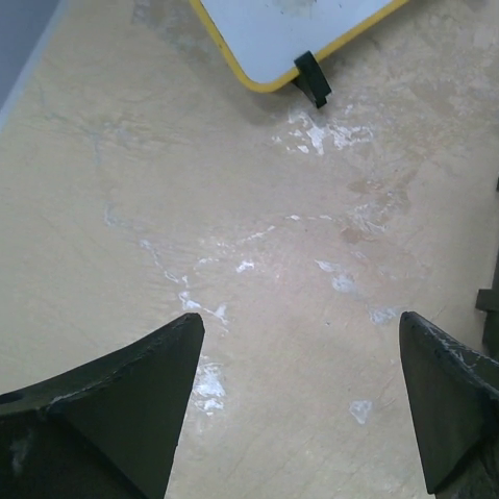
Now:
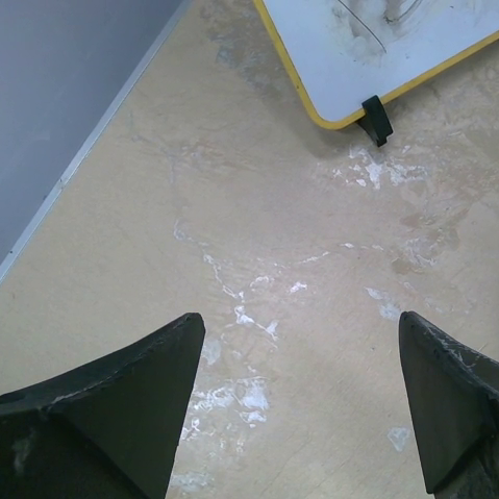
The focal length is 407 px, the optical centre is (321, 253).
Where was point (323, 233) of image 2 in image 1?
[267, 207]
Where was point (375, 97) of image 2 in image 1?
[308, 53]
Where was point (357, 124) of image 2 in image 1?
[294, 85]
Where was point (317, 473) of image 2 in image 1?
[280, 454]
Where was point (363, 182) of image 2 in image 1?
[305, 149]
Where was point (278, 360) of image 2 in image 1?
[230, 345]
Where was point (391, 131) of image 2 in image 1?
[329, 90]
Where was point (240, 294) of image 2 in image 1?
[183, 279]
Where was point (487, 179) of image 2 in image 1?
[435, 136]
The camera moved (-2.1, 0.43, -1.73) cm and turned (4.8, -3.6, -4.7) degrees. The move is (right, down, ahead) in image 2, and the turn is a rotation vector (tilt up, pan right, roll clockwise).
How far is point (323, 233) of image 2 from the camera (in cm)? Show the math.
Same point in image 1: (267, 207)
Lens distortion: small
Corrected for the turn = (267, 207) rotated by (-4.8, 3.6, 4.7) degrees = (296, 238)
Disparity in x = 296 − 323 = -27 px
Pixels from centre = 296 − 321 = -25 px
Depth = (focal length × move right − pixels from centre × move ahead) / disparity = (407 × (-2.1) − (-25) × (-1.73)) / (-27) = (-854.7 − 43.25) / (-27) = -897.95 / (-27) = 33.3 cm
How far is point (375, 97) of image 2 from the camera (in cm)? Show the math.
Same point in image 1: (308, 53)
Lens distortion: small
Corrected for the turn = (308, 53) rotated by (-4.8, 3.6, 4.7) degrees = (348, 94)
Disparity in x = 348 − 375 = -27 px
Pixels from centre = 348 − 321 = 27 px
Depth = (focal length × move right − pixels from centre × move ahead) / disparity = (407 × (-2.1) − 27 × (-1.73)) / (-27) = (-854.7 − (-46.71)) / (-27) = -807.99 / (-27) = 29.9 cm
